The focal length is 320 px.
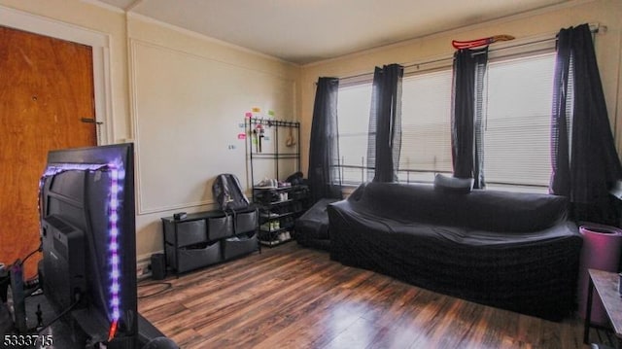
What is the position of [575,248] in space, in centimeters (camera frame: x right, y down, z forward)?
(188, 52, 225)

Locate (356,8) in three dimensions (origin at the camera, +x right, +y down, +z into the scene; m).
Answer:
(0.42, -1.55, 2.96)

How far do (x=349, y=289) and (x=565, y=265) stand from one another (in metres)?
1.64

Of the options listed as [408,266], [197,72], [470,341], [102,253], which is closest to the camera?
[102,253]

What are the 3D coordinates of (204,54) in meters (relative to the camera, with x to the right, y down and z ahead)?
(-1.23, -1.38, 3.66)

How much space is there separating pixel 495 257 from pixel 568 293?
49 cm

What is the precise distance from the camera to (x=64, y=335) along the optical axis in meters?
0.90

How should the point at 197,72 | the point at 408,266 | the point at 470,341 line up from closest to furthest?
the point at 470,341, the point at 408,266, the point at 197,72

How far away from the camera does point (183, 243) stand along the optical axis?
10.4 feet

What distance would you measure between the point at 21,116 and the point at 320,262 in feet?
9.78

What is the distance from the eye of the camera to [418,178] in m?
3.82

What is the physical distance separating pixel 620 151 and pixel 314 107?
3.27 meters

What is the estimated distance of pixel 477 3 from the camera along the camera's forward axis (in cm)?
286

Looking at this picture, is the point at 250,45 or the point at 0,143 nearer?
the point at 0,143

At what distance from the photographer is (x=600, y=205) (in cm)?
267

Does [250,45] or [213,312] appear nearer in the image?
[213,312]

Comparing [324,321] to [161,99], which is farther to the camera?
[161,99]

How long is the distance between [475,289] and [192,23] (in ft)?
12.0

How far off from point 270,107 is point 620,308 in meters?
3.96

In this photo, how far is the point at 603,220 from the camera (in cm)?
267

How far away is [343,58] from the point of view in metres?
4.41

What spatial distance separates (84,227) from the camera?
29.7 inches

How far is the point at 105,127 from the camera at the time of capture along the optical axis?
2936 millimetres
